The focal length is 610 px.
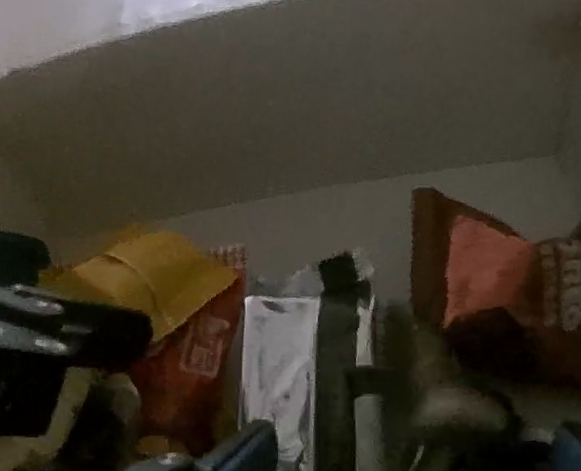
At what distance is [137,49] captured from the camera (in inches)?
9.45

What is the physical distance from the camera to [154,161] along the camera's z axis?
0.286 meters

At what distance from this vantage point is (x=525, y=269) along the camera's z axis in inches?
7.51

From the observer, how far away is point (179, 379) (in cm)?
20.6

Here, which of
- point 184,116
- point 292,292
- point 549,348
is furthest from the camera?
point 184,116

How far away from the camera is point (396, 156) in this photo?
0.290 meters

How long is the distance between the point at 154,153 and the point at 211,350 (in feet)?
0.364

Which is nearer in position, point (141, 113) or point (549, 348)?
point (549, 348)

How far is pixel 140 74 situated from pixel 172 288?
99 millimetres

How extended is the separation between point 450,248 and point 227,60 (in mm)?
120

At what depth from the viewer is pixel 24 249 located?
0.194 metres

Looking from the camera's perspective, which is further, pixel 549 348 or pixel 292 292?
pixel 292 292

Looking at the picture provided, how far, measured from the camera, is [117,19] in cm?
46.6

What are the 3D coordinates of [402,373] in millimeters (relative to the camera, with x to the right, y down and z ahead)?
(35, 43, 185)

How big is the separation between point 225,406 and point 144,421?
3.0cm

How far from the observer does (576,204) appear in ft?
0.867

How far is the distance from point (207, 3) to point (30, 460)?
36.6 cm

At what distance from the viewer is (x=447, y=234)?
0.713 ft

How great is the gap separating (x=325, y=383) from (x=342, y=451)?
0.95 inches

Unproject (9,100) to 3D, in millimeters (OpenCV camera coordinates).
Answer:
(-130, -62, 251)

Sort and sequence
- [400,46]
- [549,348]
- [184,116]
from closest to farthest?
[549,348] → [400,46] → [184,116]

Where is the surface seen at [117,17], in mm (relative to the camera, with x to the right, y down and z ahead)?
(-149, -179, 468)
